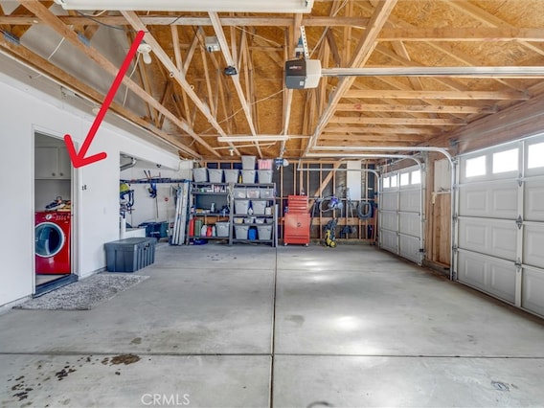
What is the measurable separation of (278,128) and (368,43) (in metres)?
5.78

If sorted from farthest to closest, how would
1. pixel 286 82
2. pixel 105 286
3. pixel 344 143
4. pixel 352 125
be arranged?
pixel 344 143 → pixel 352 125 → pixel 105 286 → pixel 286 82

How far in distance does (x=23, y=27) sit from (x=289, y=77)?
9.84ft

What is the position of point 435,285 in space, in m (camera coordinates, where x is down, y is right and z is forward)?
(1.40, 2.79, 4.55)

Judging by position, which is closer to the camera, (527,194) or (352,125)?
(527,194)

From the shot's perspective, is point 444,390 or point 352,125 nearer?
point 444,390

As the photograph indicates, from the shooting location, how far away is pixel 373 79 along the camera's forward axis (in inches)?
178

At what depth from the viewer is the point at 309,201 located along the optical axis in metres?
9.55

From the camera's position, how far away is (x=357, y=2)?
3133 millimetres

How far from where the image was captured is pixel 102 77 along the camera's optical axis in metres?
5.10

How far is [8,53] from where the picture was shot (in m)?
3.22

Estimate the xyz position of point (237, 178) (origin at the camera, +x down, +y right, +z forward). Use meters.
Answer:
(-0.84, -1.14, 9.09)

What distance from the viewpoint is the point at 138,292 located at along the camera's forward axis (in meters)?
4.14

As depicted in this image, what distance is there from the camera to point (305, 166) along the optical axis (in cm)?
969

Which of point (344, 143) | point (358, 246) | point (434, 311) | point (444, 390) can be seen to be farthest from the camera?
point (358, 246)

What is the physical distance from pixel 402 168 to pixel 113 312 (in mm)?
7104

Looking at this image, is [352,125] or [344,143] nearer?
[352,125]

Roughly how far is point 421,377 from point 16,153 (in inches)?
199

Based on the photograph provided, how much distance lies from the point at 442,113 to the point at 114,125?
6204 millimetres

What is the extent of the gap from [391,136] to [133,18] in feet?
17.7

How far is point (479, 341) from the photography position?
265cm

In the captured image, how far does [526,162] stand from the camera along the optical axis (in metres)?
3.46

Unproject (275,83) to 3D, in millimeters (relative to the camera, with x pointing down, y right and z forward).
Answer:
(-2909, 92, 6615)
